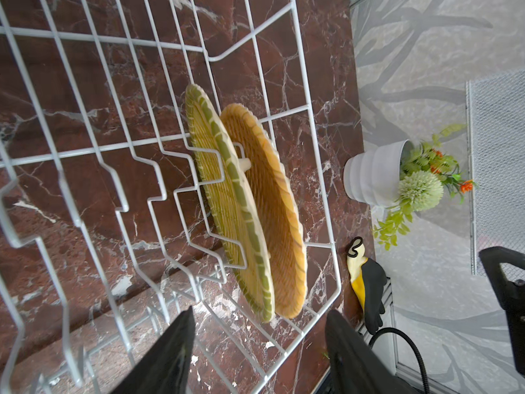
closest to claw, the yellow woven plate near <275, 203> or the dish rack near <168, 304>	yellow woven plate
fingertips → the plant near <428, 168> (centimetres)	43.3
